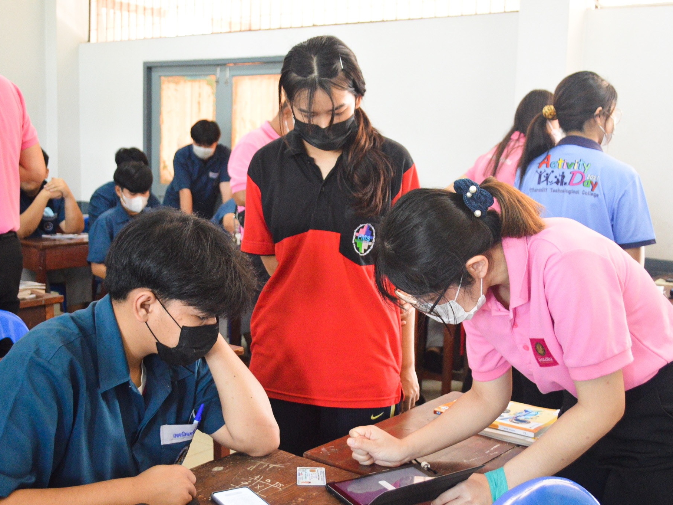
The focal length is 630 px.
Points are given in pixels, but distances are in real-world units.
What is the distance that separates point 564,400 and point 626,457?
0.18 meters

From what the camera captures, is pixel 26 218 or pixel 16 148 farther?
pixel 26 218

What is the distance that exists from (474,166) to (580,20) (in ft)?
4.80

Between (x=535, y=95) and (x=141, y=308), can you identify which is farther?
(x=535, y=95)

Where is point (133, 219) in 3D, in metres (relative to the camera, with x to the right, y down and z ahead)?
(-0.38, -0.06, 1.20)

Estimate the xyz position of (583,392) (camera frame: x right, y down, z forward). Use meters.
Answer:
(0.42, 0.24, 1.07)

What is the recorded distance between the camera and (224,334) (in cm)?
371

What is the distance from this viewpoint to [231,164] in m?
3.05

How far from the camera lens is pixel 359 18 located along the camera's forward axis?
4.80m

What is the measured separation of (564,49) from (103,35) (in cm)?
465

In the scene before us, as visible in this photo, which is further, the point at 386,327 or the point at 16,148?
the point at 16,148

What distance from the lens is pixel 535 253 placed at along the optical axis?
3.53ft

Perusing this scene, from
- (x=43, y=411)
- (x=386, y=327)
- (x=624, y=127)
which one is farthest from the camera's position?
(x=624, y=127)

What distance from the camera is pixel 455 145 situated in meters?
4.35

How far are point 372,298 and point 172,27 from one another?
16.5 feet

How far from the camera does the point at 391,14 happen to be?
15.2 ft

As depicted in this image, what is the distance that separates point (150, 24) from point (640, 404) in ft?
19.1

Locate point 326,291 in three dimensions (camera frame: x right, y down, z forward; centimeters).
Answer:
(-3, 10, 155)

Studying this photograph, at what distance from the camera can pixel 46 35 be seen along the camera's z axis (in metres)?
6.29

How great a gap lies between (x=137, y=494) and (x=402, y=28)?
404cm

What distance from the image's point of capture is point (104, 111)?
6.28 meters

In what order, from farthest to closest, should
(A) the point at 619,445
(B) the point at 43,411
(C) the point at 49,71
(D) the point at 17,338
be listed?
(C) the point at 49,71, (D) the point at 17,338, (A) the point at 619,445, (B) the point at 43,411

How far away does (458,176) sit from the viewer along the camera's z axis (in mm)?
4326
